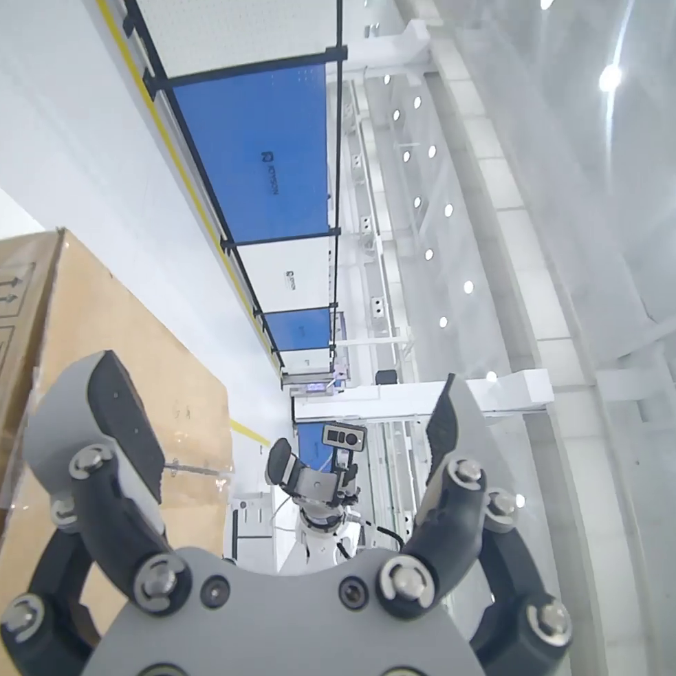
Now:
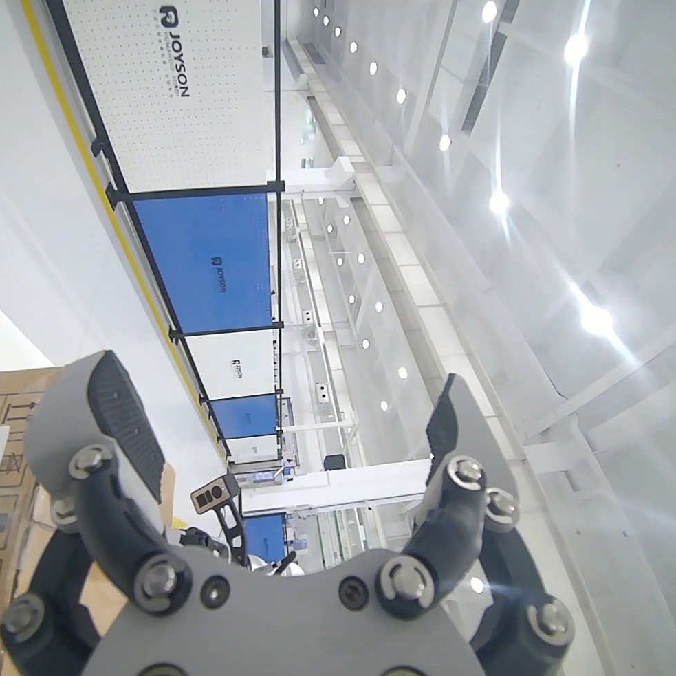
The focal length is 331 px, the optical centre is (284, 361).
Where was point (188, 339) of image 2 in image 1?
[240, 249]
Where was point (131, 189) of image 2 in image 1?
[169, 73]
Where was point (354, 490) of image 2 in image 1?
[404, 404]
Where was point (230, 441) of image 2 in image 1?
[283, 353]
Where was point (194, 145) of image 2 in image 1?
[238, 7]
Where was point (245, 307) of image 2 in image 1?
[299, 213]
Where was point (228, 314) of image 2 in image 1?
[281, 220]
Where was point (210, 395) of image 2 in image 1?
[264, 308]
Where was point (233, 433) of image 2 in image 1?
[286, 346]
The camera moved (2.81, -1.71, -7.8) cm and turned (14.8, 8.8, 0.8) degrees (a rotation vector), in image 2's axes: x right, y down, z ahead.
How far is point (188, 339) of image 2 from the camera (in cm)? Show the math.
In image 1: (240, 249)
Lens distortion: small
With the camera's turn undone = (240, 249) rotated by (-14.8, -8.8, -0.8) degrees = (189, 338)
Shift in x = 189 − 188 = 1 px, too small to triangulate
Depth by eye ≈ 345.1 cm
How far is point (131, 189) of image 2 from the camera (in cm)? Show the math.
In image 1: (169, 73)
Lens distortion: too large to triangulate
Depth by eye ≈ 214.0 cm
